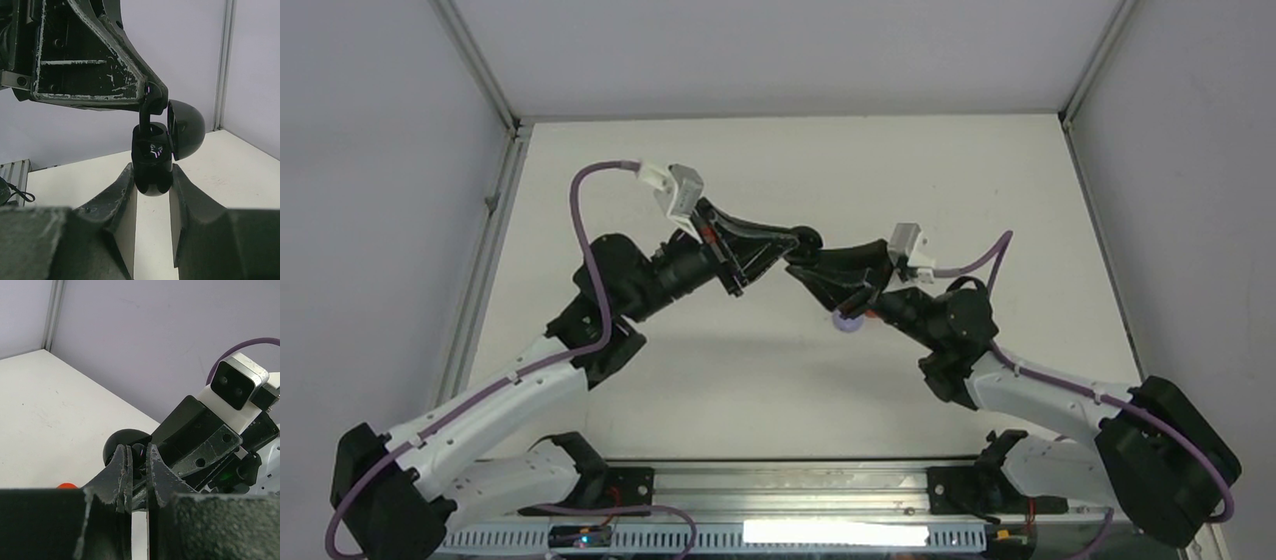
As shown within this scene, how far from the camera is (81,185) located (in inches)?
23.86

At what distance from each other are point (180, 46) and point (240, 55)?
20.8 centimetres

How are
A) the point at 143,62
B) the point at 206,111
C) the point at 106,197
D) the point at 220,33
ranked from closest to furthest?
1. the point at 106,197
2. the point at 143,62
3. the point at 220,33
4. the point at 206,111

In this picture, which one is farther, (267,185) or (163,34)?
(163,34)

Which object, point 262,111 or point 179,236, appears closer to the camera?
point 179,236

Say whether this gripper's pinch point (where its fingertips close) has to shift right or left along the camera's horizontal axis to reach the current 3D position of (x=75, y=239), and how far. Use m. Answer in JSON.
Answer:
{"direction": "left", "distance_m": 0.022}

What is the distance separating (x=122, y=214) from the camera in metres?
0.076

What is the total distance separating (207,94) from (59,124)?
0.558 metres

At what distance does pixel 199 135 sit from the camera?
10.8 cm

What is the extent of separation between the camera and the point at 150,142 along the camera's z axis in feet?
0.399

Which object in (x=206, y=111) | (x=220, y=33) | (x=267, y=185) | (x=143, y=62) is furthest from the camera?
(x=206, y=111)

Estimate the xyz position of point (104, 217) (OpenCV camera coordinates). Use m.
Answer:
(-0.010, 0.022, 0.066)

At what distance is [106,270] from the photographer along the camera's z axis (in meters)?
0.067

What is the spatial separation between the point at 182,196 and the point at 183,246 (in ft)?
0.063

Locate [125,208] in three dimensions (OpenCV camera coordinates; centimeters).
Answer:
(-0.5, 2.5, 8.3)

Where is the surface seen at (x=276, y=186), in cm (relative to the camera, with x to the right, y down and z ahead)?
(34.5, 11.9, 54.8)

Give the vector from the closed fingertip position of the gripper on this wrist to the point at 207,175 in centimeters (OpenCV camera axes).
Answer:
(17.8, 7.8, 46.4)

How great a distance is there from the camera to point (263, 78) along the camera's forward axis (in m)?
0.686

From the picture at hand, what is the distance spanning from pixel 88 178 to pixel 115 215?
58.2cm

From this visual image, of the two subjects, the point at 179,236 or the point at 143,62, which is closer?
the point at 179,236

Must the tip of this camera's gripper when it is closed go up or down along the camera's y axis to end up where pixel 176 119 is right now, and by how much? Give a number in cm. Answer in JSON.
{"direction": "up", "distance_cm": 2.8}

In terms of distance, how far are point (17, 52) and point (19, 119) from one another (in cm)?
60.2

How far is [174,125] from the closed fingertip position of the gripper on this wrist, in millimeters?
48

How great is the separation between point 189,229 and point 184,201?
20 millimetres

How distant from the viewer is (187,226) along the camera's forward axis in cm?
7.1

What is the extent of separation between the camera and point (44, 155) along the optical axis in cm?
76.5

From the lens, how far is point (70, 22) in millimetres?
150
